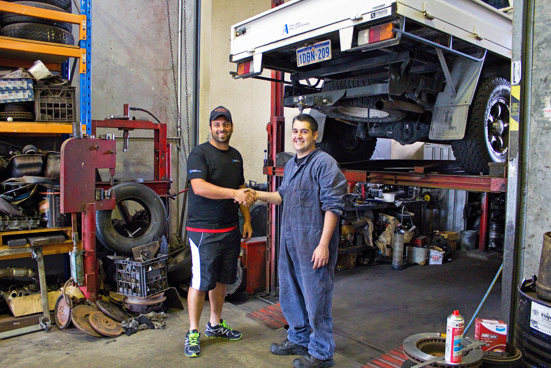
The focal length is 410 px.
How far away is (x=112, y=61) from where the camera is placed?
5719 mm

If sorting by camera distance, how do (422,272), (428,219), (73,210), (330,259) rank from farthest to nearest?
(428,219) → (422,272) → (73,210) → (330,259)

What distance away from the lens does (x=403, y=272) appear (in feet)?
20.2

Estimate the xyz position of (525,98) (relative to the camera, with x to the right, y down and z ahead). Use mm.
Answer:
(1437, -490, 2352)

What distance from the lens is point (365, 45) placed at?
9.35 ft

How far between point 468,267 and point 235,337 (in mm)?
4597

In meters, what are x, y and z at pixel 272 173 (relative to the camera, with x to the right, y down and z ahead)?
(-0.03, -0.12, 4.57)

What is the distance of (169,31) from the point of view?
6.21m

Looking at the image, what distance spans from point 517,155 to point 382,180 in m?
1.32

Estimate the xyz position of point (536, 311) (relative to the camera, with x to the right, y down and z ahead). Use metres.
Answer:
(1.19, 0.58, 1.86)

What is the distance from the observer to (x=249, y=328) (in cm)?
371

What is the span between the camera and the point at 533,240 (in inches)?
92.3

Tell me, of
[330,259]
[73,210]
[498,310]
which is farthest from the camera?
[498,310]

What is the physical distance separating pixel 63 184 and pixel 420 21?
3099mm

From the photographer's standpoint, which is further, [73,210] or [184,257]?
[184,257]

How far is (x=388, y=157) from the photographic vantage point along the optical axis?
8.88m

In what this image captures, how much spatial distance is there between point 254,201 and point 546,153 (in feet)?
6.11

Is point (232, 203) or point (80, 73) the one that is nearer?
point (232, 203)

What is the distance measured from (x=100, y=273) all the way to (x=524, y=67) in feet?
13.3

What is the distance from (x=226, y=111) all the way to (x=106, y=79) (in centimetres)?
329

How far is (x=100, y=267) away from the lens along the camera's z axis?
13.9 feet

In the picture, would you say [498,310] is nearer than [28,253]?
No

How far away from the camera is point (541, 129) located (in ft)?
7.49
